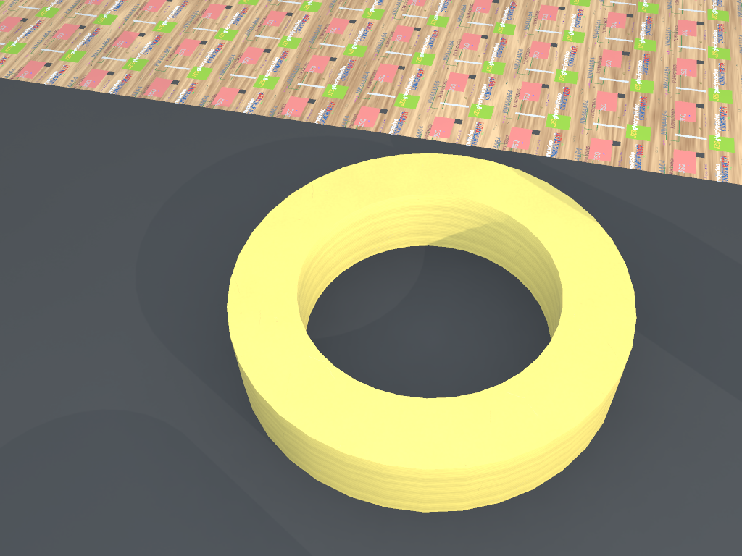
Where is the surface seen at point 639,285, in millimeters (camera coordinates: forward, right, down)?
(256, 87, 2)

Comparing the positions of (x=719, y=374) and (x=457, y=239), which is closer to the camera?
(x=719, y=374)

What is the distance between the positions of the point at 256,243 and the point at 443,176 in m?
0.07

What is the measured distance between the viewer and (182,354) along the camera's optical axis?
24.4cm

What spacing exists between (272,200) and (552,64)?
1.50 metres

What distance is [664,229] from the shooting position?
271mm

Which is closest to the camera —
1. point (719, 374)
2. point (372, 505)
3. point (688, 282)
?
point (372, 505)

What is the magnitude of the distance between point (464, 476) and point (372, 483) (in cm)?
2.4

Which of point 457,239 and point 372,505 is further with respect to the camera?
point 457,239

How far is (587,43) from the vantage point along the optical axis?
171.3 cm

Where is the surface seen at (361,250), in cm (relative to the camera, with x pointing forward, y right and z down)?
(26.3, -0.3, -0.9)

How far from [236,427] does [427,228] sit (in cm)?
9.1

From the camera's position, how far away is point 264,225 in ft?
0.81

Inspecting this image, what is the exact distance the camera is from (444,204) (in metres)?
0.25

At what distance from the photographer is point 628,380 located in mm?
232

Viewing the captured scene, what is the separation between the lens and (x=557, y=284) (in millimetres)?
231

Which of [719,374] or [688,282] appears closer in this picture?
[719,374]

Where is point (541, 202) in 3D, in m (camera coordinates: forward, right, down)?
(0.248, 0.054, -0.024)

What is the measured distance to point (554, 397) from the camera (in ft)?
0.66

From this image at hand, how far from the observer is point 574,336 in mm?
214

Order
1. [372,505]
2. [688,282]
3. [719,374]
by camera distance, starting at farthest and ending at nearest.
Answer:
1. [688,282]
2. [719,374]
3. [372,505]

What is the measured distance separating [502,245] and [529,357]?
3.9cm

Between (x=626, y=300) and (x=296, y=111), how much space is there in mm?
1430
